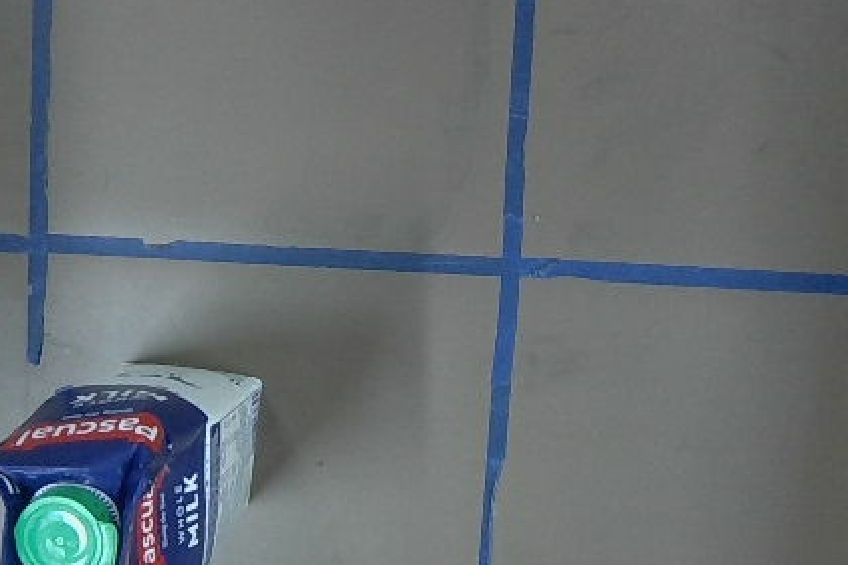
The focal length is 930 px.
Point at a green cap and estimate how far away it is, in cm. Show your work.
Pixel: (65, 531)
Edge pixels: (15, 534), (118, 534)
Apparent span = 118 − 15 = 103 px
Actual span ≈ 3.5 cm
Distance from the camera = focal length × actual span / apparent span = 930 × 3.5 / 103 = 31.6 cm
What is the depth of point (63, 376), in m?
0.493
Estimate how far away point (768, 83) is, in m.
0.470
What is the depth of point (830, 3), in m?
0.465
